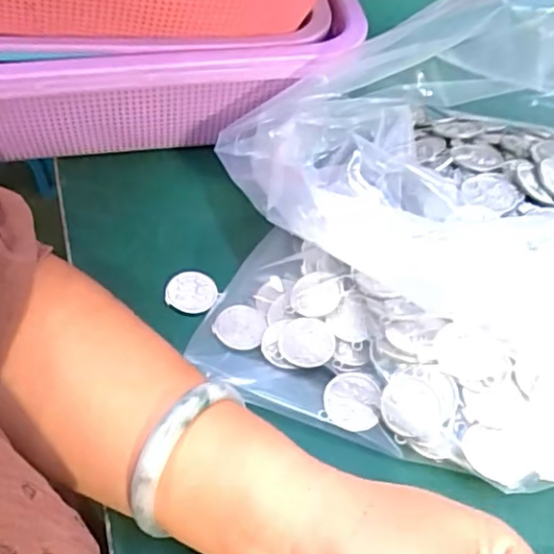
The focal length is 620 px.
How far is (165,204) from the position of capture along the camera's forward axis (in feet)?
1.315

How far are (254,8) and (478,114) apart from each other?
170 millimetres

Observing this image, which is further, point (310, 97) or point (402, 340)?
point (310, 97)

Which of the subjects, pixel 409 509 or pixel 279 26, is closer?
pixel 409 509

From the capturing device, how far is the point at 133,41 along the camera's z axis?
1.148 feet

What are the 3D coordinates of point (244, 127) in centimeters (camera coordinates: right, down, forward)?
(-2.1, -9.1, 37.6)

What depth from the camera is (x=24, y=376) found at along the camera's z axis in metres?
0.250

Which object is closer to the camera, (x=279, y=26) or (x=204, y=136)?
(x=279, y=26)

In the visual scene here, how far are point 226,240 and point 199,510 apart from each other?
0.628 feet

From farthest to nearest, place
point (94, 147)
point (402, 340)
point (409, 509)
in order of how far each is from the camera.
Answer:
point (94, 147) > point (402, 340) > point (409, 509)

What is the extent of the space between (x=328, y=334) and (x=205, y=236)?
0.104m

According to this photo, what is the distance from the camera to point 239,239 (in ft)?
1.260

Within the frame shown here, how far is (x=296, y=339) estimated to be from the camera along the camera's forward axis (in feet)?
1.096

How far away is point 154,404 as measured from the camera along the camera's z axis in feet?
0.799

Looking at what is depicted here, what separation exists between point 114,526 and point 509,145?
0.326 meters

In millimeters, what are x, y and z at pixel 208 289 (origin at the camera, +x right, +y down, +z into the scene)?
(-40, 7, 358)

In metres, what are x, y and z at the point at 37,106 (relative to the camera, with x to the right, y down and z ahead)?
(-0.138, -0.099, 0.342)

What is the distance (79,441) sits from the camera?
0.818 ft

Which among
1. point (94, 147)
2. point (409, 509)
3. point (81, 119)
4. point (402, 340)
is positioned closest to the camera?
point (409, 509)

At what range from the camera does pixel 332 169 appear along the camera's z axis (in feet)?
1.083

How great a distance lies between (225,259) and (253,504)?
182mm

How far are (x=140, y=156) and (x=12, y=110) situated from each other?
0.329 feet

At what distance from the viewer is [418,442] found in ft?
1.009
